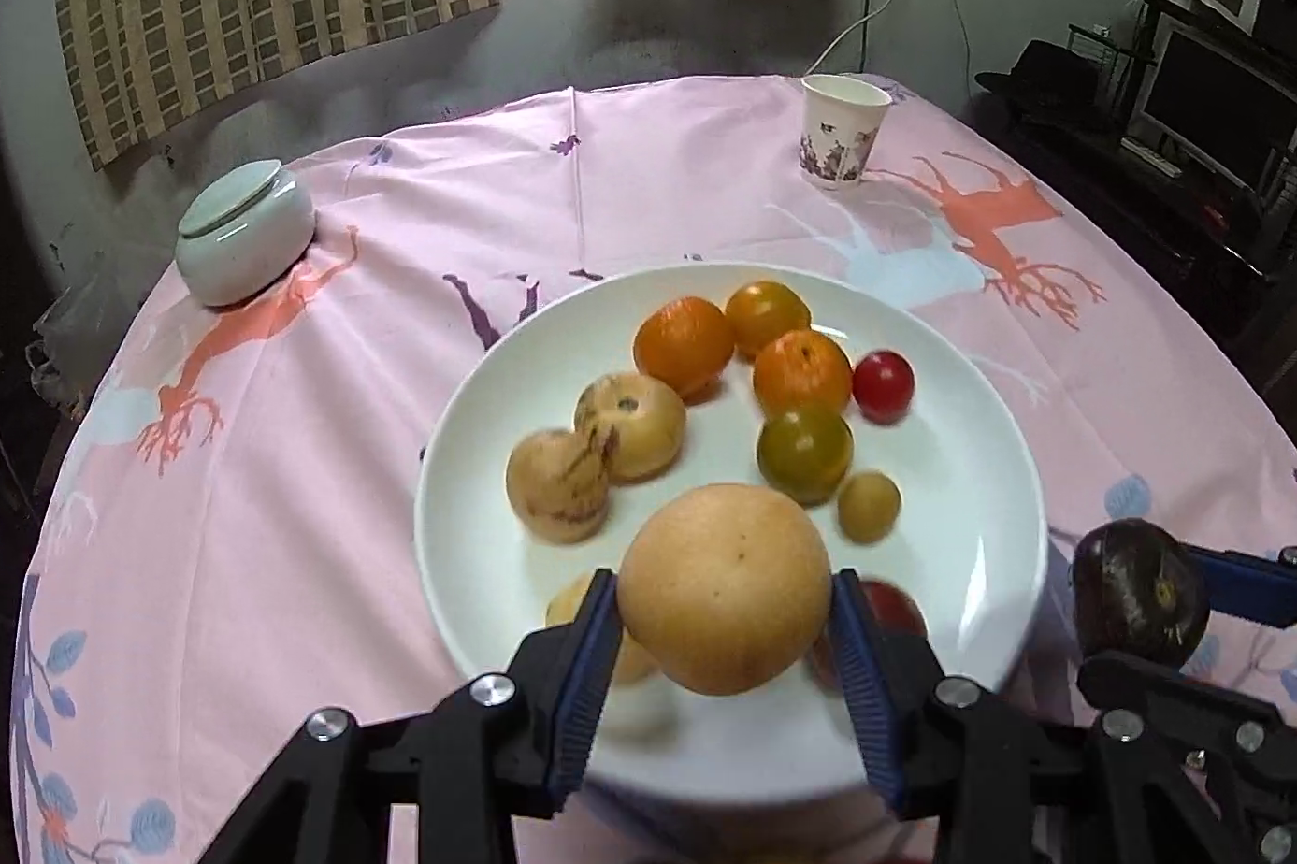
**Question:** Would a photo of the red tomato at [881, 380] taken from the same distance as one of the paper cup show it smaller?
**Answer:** yes

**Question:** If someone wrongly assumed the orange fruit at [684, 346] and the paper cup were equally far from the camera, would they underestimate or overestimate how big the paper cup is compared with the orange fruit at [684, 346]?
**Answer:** underestimate

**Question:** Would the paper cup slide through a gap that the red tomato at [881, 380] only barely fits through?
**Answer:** no

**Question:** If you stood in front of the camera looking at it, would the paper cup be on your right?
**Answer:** no

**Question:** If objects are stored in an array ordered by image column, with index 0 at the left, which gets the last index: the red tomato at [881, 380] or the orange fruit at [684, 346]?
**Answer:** the red tomato

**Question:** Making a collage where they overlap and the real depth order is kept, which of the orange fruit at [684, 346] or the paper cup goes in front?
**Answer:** the orange fruit

